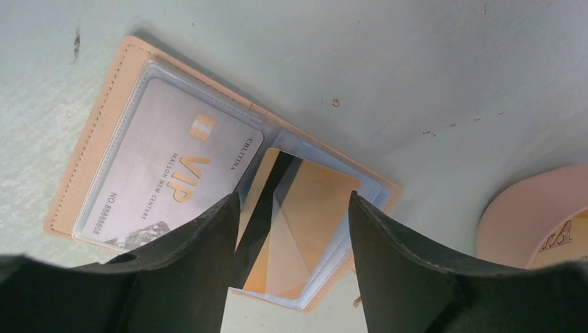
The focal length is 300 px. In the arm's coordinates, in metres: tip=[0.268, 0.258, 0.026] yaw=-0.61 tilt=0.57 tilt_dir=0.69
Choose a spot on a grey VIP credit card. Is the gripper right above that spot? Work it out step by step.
Grey VIP credit card: at (188, 148)
Spot straight below the gripper: (290, 192)
Gap right in the image ≈ -0.049 m
Gap up in the image ≈ 0.026 m
Image right, in the arm's axes = (cos(yaw), sin(yaw)) = (cos(-0.61), sin(-0.61)) = (0.820, -0.573)
Image up, in the arm's axes = (-sin(yaw), cos(yaw)) = (0.573, 0.820)
Move = gap right * image right + gap up * image up = -0.049 * (0.820, -0.573) + 0.026 * (0.573, 0.820) = (-0.025, 0.049) m
New position = tip + move = (0.268, 0.258) + (-0.025, 0.049) = (0.243, 0.307) m
Distance to move = sqrt((-0.025)^2 + 0.049^2) = 0.055 m
Lined up (within 0.02 m)? 0.055 >= 0.02, so no
